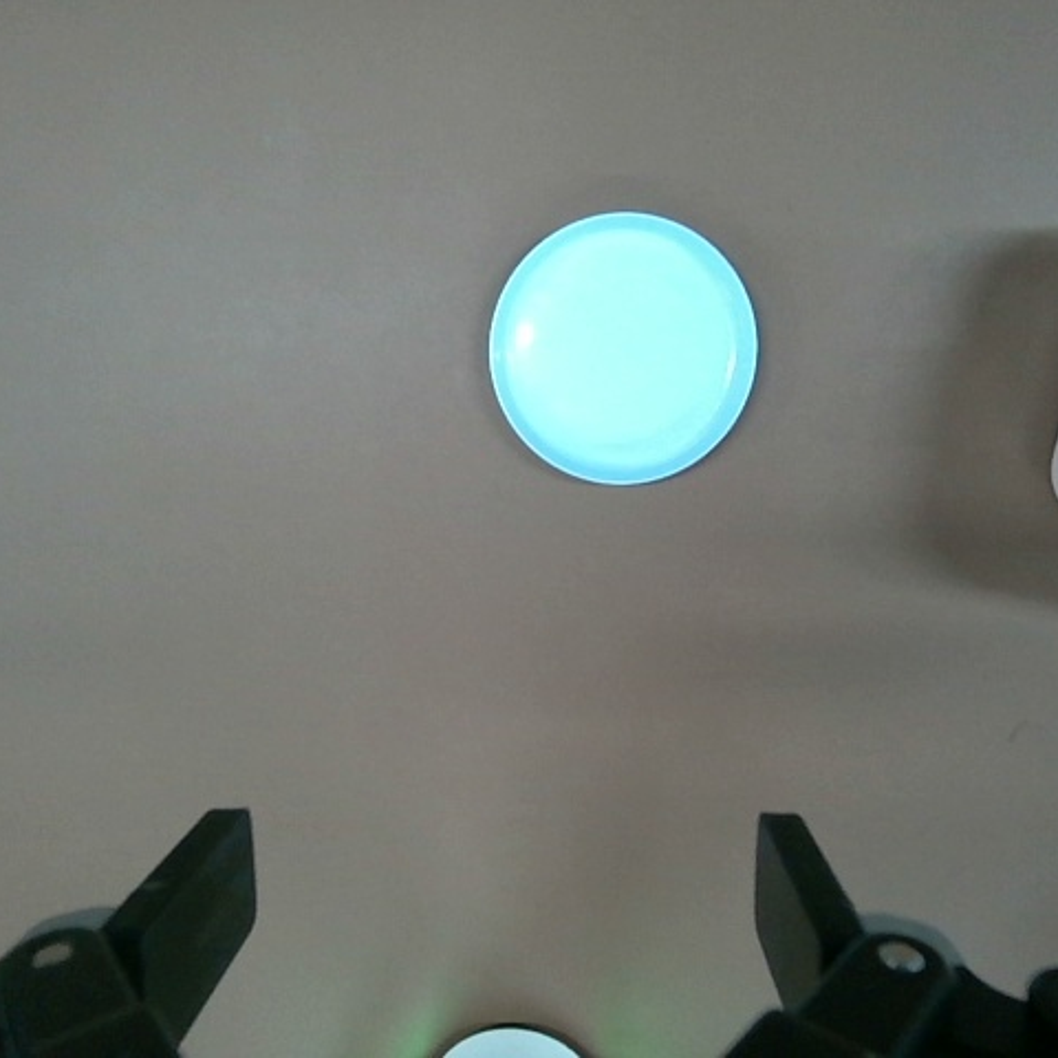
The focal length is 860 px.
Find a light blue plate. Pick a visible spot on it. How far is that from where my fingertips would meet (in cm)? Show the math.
Where the fingertips would meet: pixel (504, 861), depth ≈ 16.4 cm
Light blue plate: pixel (622, 320), depth ≈ 60.3 cm
Ahead = object depth - fingertip depth = 60.3 - 16.4 = 43.9 cm
Right of the fingertips ≈ 5.6 cm
Down from the fingertips ≈ -21.6 cm
Distance = √(ahead² + right² + down²) = √(43.9² + 5.6² + (-21.6)²) = 49.2 cm
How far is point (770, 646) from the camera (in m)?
0.641
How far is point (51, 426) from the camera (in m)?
0.636
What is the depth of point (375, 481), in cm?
63.3
